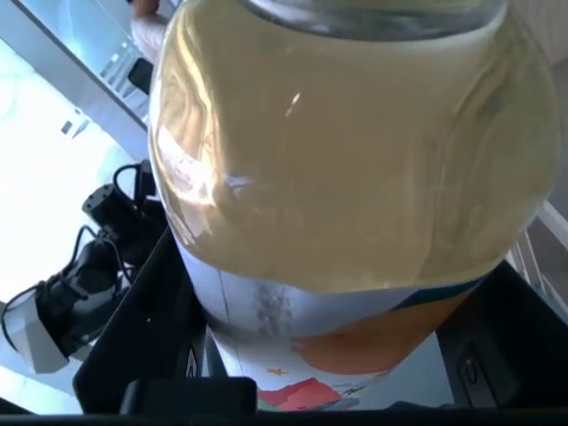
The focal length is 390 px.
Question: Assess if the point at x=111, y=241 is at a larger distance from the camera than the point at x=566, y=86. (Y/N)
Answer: N

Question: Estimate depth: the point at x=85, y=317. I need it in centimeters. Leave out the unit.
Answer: 50.6

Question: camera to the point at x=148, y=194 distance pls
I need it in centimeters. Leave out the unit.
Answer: 50.8

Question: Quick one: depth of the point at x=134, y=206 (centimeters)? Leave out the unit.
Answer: 49.4

